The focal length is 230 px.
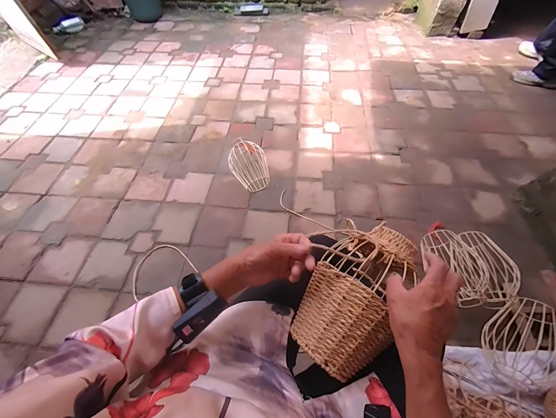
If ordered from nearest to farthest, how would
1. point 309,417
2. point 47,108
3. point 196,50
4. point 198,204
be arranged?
point 309,417 → point 198,204 → point 47,108 → point 196,50

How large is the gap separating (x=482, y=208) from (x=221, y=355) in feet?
4.30

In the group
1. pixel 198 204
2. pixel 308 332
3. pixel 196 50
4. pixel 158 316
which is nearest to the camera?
pixel 158 316

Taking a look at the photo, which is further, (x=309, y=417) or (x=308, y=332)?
(x=308, y=332)

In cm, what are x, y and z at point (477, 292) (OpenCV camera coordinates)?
(68.5, 28.6, 80.1)

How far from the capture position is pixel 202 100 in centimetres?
156.2

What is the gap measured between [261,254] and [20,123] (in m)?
2.14

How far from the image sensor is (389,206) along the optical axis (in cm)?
110.5

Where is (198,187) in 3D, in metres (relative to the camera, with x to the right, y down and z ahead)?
(-0.397, -0.106, 1.163)

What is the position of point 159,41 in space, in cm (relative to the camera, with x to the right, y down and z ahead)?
(-105.3, -147.9, 206.6)

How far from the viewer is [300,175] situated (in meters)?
1.21

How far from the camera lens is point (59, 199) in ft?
3.80

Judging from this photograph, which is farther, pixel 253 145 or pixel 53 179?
pixel 53 179

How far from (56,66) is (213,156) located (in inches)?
67.38

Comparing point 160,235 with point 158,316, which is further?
point 160,235

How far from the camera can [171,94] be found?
5.311 feet

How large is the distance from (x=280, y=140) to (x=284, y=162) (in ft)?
0.60

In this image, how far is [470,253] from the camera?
0.86 meters

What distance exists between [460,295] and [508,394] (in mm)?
303

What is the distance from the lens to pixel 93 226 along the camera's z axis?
1061 millimetres

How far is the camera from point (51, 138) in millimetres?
1403

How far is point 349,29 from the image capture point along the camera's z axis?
208.0 cm

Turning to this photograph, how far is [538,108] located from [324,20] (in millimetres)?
1862
